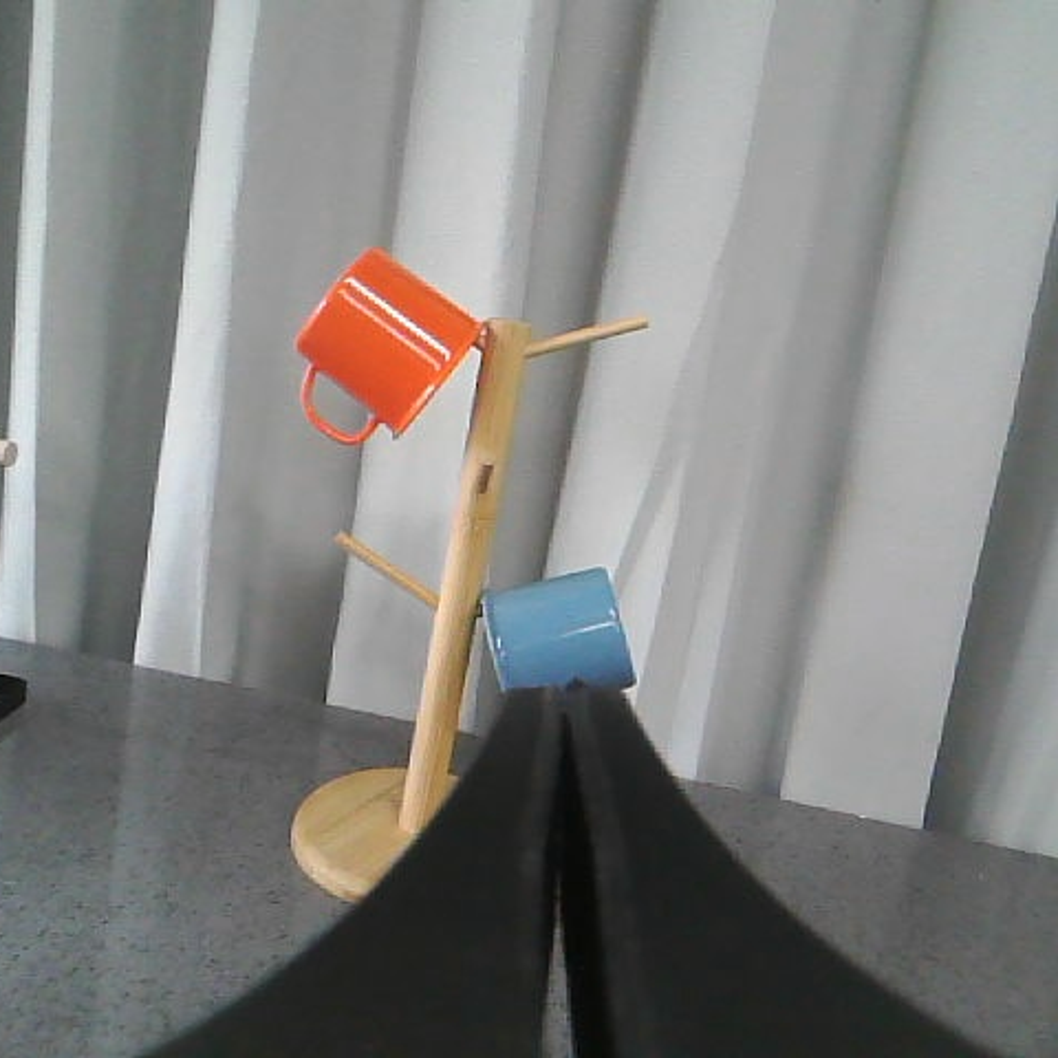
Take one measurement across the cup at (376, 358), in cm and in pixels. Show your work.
True size ≈ 6.8 cm
Edge pixels: (313, 312), (428, 396)
Size in the image = sqrt((428 - 313)^2 + (396 - 312)^2) = 142 px
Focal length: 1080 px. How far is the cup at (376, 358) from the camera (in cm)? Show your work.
Depth = focal length * true size / size in the image = 1080 * 6.8 / 142 = 51.7 cm
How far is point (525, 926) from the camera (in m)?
0.070
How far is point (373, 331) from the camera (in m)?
0.518
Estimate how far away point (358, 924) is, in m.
0.070
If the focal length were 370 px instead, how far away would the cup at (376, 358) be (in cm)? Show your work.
Depth = focal length * true size / size in the image = 370 * 6.8 / 142 = 17.7 cm
